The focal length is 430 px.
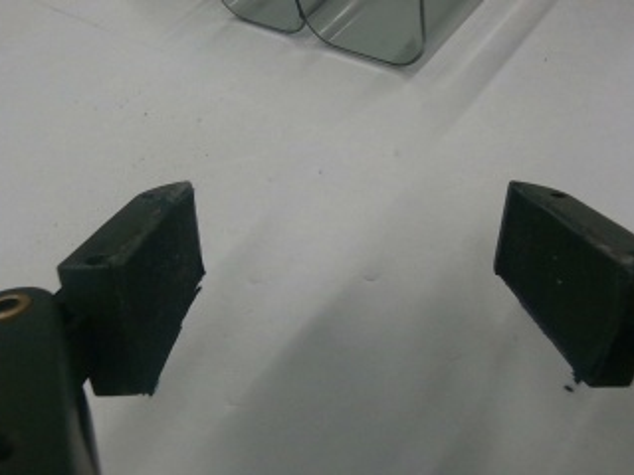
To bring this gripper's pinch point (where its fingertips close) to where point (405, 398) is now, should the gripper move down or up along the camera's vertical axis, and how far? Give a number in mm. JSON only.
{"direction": "down", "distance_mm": 44}

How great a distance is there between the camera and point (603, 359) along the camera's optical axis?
7.4cm

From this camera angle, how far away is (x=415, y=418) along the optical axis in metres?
0.102

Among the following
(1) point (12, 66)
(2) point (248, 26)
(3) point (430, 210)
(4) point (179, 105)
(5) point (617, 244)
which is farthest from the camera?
(1) point (12, 66)

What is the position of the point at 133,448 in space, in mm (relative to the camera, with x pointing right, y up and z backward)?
(-49, -57, -116)

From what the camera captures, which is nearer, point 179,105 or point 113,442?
point 113,442

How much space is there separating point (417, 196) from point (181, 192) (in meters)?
0.072

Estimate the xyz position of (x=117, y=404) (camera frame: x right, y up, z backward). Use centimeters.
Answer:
(-5.7, -4.8, -12.4)

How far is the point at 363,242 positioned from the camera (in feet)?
0.432

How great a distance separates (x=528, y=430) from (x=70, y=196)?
7.11 inches

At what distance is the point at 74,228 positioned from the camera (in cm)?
16.7

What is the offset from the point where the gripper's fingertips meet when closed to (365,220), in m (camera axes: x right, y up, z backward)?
(0.008, 0.001, -0.028)

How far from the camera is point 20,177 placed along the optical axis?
195 mm

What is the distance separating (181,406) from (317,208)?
0.072 meters

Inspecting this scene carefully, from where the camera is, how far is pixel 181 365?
126 mm

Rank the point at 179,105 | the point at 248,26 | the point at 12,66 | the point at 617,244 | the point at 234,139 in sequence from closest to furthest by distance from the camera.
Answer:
the point at 617,244 < the point at 234,139 < the point at 179,105 < the point at 248,26 < the point at 12,66

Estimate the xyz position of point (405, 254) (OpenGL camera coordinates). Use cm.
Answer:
(2.6, -0.5, -12.6)

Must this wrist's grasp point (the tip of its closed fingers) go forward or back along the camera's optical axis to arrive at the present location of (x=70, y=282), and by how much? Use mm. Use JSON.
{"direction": "back", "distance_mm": 36}

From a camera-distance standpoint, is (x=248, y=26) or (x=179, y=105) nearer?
(x=179, y=105)

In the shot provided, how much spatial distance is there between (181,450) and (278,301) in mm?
47

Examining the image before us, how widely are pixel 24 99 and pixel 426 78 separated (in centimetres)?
20.9

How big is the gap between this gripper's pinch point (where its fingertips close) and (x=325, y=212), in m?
0.034

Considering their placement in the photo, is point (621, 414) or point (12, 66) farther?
point (12, 66)

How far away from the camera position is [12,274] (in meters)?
0.163

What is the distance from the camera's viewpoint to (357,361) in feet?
0.371

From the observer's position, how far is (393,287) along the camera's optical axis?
122 millimetres

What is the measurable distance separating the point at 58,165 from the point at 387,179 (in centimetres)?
14.7
